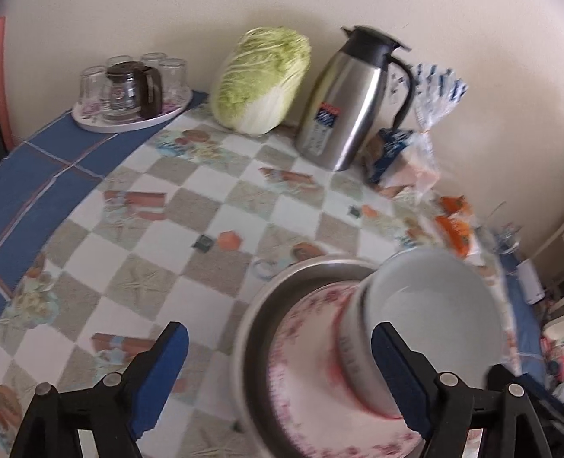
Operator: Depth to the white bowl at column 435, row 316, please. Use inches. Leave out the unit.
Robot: 6.3
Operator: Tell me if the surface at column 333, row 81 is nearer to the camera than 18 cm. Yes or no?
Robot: no
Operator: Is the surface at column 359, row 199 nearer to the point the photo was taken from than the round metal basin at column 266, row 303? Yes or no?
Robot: no
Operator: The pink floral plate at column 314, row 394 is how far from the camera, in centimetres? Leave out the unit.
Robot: 19.8
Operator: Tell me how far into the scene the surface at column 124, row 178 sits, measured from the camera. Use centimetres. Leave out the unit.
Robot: 33.4
